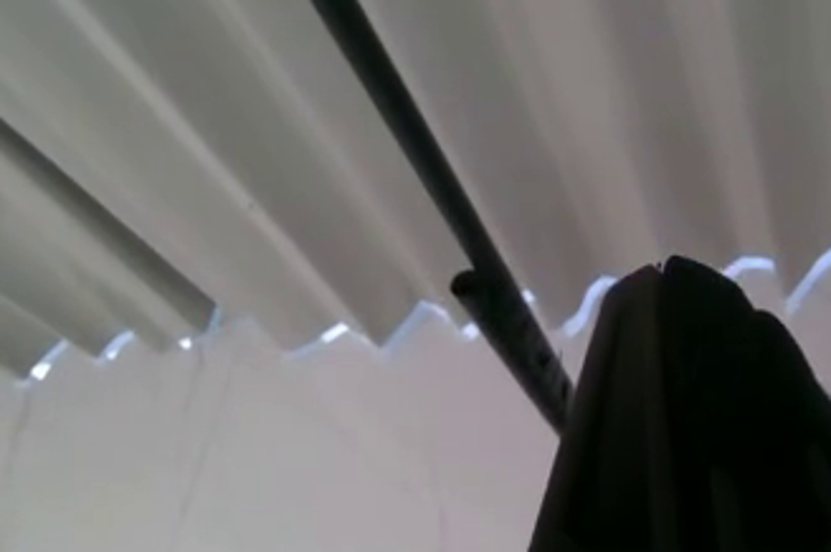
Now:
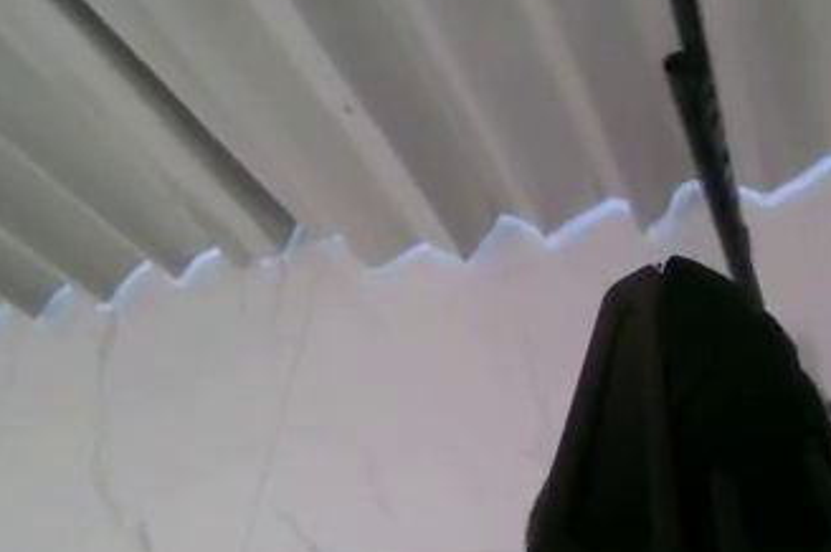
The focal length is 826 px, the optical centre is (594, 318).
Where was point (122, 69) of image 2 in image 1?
[20, 167]
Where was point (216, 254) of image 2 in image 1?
[132, 337]
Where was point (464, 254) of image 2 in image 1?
[378, 341]
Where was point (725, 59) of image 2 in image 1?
[622, 167]
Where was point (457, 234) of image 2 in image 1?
[368, 324]
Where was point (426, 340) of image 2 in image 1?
[332, 441]
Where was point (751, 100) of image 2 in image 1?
[655, 213]
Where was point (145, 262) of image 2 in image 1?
[62, 341]
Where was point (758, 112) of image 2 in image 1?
[664, 225]
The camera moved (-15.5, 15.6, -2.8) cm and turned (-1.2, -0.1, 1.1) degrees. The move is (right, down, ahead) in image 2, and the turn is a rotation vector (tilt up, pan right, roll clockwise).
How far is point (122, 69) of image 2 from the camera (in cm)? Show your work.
Same point in image 1: (20, 167)
Lens distortion: too large to triangulate
Depth by eye ~ 135.2 cm
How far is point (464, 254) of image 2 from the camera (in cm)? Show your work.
Same point in image 1: (378, 341)
Lens distortion: small
With the camera's turn undone = (378, 341) rotated by (1.2, 0.1, -1.1) degrees = (380, 328)
Parallax in x = 380 - 464 = -84 px
Pixels from centre = 380 - 594 = -214 px
Depth = (focal length * move right - pixels from centre * move ahead) / parallax = (826 * (-15.5) - (-214) * (-2.8)) / (-84) = (-12803 - 599.2) / (-84) = -13402.2 / (-84) = 159.6 cm
